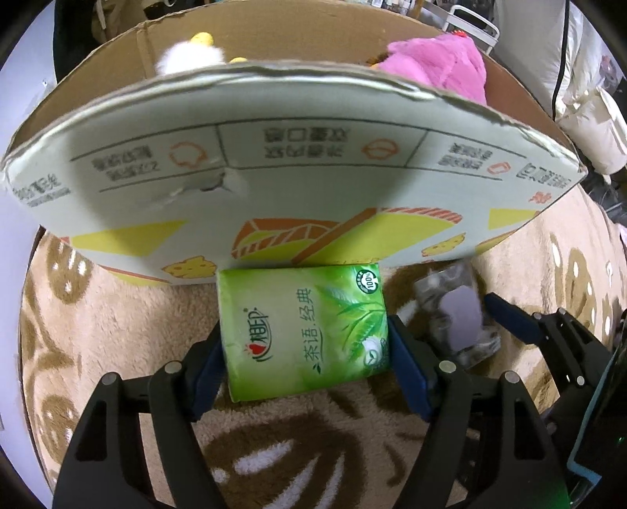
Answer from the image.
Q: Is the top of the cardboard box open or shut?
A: Open
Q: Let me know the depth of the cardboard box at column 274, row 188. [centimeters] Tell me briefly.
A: The cardboard box at column 274, row 188 sits 5.3 cm from the camera.
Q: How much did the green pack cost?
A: The photo doesn't show its price.
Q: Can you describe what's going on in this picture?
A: A black gripper with blue pads is positioned around a small green package with Chinese writing, above a fuzzy tan and brown patterned fabric. Behind it is an open cardboard box with yellow and red printing, with soft-looking pink and white items poking out of it. A small grey and purple item lies to the right of the package, and there are pale, bag-like things in the background.
